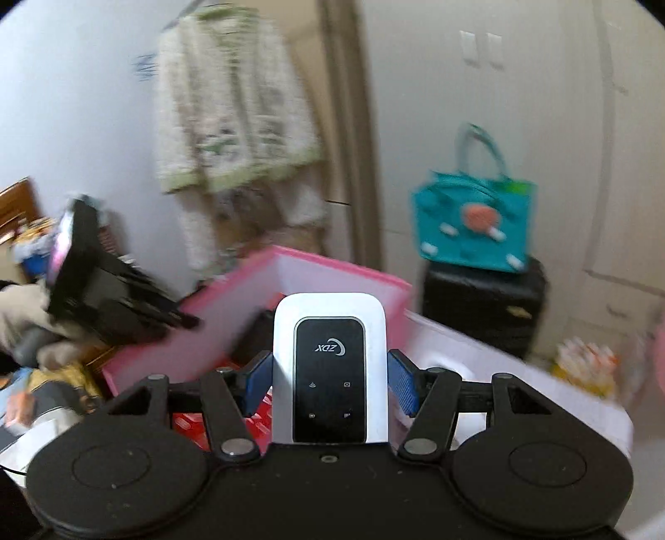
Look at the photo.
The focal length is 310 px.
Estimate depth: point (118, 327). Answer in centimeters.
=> About 21.6cm from the camera.
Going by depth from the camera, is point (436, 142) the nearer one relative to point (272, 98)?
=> Yes
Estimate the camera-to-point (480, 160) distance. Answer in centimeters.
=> Point (480, 160) sits about 74.1cm away.
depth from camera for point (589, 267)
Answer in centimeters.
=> That's 67.6cm.
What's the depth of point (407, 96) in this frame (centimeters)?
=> 75.2cm or so.
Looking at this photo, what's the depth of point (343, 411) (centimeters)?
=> Maybe 11.3cm.
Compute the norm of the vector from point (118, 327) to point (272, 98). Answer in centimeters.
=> About 98.5cm.
